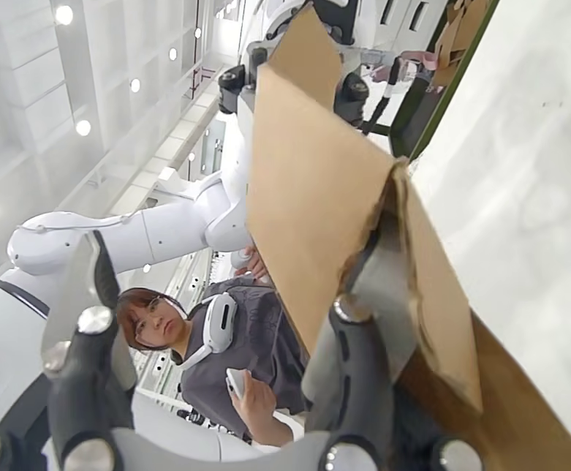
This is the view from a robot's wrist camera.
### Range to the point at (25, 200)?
400 cm

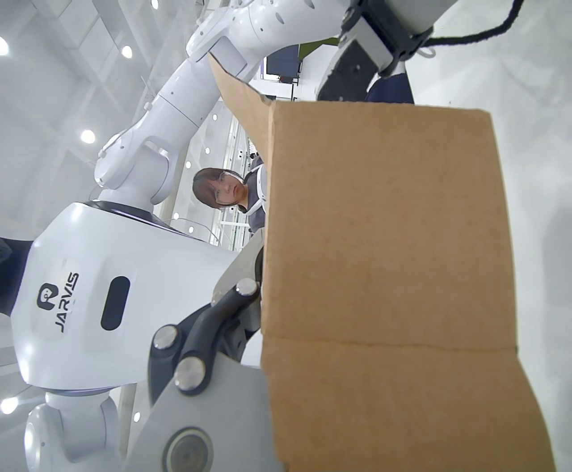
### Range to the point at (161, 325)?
30 cm

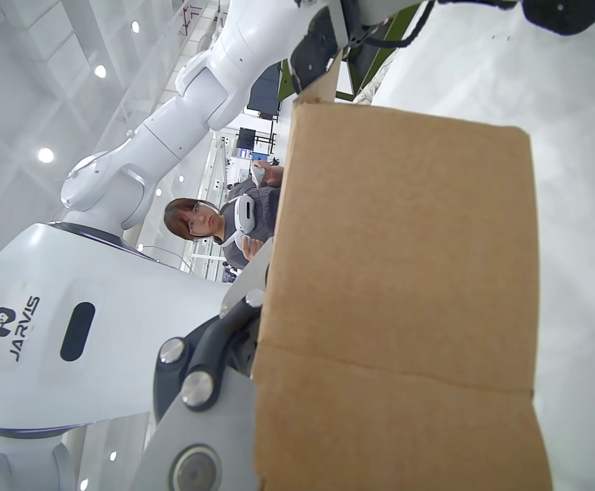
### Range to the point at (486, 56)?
22 cm

